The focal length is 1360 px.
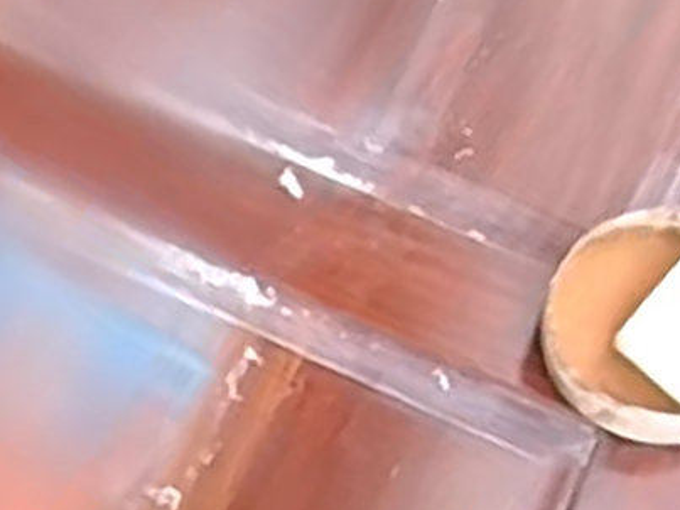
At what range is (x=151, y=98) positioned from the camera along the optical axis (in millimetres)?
633

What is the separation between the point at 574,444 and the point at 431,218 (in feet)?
0.392

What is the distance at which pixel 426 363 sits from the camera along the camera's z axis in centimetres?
57.9

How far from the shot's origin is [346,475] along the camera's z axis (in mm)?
550

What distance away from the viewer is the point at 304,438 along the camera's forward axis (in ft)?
1.823

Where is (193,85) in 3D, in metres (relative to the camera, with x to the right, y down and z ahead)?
(-0.069, -0.079, 0.636)

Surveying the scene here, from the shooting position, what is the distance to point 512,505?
1.808 feet

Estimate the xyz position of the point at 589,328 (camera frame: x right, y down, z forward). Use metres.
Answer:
(0.104, 0.031, 0.574)

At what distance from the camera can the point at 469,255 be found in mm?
604

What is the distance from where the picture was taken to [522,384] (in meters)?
0.578

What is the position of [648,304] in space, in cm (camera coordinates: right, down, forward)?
(12.7, 2.1, 56.8)

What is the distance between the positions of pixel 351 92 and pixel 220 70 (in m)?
0.063

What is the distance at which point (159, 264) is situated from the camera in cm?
59.2

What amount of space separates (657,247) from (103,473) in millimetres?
247

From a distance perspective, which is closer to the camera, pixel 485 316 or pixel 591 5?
pixel 485 316

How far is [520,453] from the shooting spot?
56.1 cm

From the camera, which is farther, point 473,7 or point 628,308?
point 473,7

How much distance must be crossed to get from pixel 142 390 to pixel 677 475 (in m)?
0.221

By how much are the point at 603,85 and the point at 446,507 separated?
0.721 ft

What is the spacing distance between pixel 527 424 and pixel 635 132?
0.154 meters
